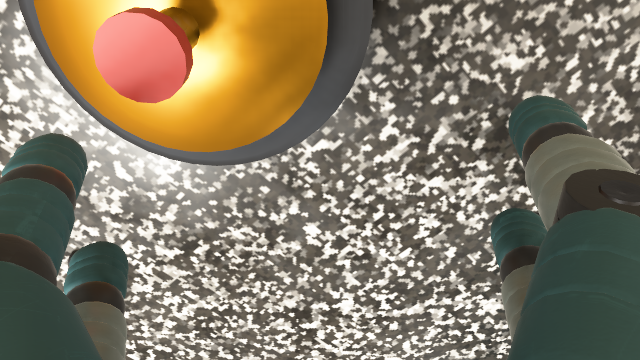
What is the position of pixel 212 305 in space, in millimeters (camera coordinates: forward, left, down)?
(312, 78, 91)

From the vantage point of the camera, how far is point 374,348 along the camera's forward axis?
340 mm

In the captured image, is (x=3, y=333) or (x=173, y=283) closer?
(x=3, y=333)

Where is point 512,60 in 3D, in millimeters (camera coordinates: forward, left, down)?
(222, -100, -62)

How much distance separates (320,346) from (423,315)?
0.084 metres

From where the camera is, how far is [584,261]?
58mm

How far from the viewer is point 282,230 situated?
0.911 ft

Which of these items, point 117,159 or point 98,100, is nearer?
point 98,100

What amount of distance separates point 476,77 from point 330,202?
11.0cm

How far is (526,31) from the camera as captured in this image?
21.5 centimetres

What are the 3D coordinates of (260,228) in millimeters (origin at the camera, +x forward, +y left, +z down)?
(277, 38, 31)

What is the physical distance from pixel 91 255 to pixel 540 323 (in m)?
0.120

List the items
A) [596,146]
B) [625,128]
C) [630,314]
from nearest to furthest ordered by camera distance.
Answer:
[630,314], [596,146], [625,128]

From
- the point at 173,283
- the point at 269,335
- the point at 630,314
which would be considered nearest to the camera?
the point at 630,314

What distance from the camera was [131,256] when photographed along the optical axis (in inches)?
11.31

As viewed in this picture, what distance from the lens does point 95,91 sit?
173 mm

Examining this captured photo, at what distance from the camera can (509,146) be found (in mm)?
248

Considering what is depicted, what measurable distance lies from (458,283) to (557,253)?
256 mm

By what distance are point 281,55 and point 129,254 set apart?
19.3 cm

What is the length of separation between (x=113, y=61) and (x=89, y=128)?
0.136m

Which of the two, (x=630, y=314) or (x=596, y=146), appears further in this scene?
(x=596, y=146)

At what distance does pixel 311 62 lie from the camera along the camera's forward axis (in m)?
0.170

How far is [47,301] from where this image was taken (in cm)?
6.0
